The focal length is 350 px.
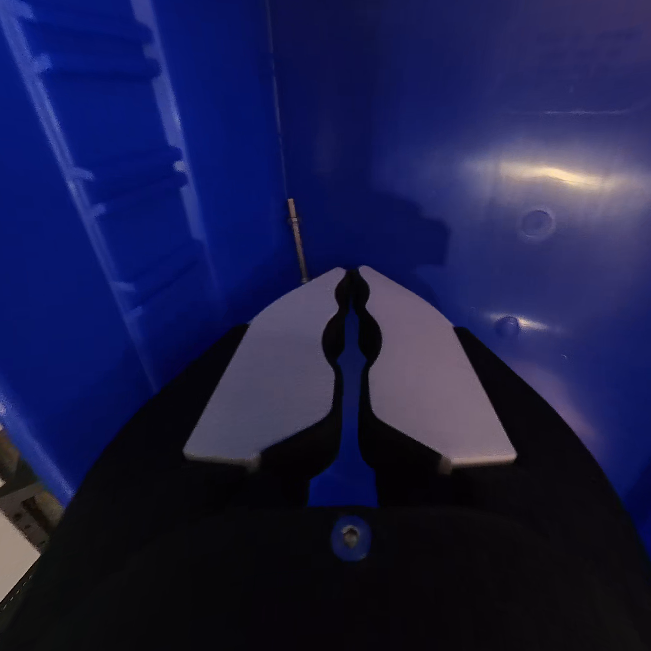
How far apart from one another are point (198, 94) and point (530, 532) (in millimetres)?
113

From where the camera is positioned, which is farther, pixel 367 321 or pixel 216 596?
pixel 367 321

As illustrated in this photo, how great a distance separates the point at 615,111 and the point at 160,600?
0.491 ft

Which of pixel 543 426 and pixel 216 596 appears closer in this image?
pixel 216 596

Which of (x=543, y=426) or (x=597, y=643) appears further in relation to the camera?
(x=543, y=426)

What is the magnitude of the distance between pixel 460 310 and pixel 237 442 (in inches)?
4.26

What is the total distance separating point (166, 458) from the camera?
0.224 ft

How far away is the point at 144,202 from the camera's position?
0.08 m

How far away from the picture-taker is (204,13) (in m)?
0.08

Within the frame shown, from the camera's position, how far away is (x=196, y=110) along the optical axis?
8.6cm

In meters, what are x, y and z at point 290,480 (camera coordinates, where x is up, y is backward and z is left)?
(-0.030, -0.075, 0.007)

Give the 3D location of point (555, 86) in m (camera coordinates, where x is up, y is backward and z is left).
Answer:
(0.071, -0.091, -0.068)

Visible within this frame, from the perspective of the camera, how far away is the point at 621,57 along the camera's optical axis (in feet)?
0.27

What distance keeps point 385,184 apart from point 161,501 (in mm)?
111

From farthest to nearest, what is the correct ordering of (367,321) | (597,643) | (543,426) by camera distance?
(367,321) → (543,426) → (597,643)

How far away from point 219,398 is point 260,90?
0.10 meters

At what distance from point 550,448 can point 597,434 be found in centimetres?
13.2

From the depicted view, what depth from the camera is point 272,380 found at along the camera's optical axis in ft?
0.27

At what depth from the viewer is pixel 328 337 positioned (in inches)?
3.78

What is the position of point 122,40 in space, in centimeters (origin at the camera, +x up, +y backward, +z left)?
(5.6, -6.7, 4.0)

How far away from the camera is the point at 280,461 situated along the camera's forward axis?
6.9cm

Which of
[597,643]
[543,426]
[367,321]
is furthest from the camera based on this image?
[367,321]

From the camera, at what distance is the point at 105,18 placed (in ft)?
0.21
